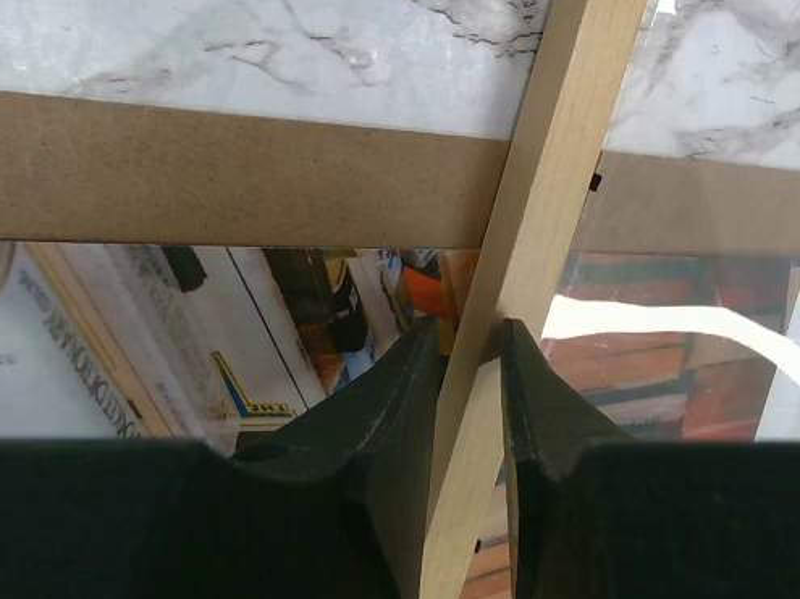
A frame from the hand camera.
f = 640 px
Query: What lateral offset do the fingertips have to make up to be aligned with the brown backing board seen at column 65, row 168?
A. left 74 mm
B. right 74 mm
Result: A
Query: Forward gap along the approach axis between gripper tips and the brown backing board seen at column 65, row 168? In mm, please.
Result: 7 mm
